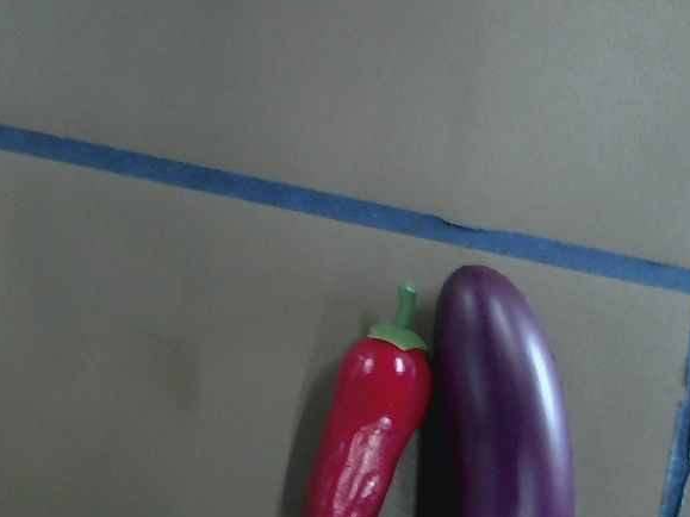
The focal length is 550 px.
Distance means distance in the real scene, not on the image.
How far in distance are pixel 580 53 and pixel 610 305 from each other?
0.102 m

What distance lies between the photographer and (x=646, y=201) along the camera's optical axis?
21.8 cm

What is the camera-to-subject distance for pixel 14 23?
22.1 cm

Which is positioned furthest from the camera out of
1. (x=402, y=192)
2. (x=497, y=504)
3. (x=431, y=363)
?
(x=402, y=192)

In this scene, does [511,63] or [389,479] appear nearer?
[389,479]

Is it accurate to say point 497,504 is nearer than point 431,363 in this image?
Yes

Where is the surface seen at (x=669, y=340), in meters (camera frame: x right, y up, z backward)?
(0.127, -0.032, -0.214)

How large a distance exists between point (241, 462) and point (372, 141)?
0.439ft

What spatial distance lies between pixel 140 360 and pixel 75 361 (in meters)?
0.024

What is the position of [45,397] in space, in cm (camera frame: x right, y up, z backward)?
(-11.3, -5.2, -21.1)

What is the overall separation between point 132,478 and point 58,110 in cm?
14.4

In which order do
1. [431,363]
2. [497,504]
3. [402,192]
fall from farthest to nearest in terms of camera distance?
[402,192]
[431,363]
[497,504]

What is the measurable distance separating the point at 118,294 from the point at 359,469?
0.367 ft

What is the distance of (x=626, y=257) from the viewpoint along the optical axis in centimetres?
21.6

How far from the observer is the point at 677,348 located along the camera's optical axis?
21.4 centimetres

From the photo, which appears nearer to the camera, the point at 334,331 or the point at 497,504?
the point at 497,504

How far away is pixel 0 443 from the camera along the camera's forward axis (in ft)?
0.690

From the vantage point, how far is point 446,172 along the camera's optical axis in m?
0.219

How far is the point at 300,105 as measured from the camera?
220 mm

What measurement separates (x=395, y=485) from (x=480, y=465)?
45 millimetres

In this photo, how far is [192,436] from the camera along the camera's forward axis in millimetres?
211

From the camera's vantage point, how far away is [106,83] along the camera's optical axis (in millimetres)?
219

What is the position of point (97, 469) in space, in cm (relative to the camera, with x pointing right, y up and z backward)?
(-9.3, -8.0, -21.0)
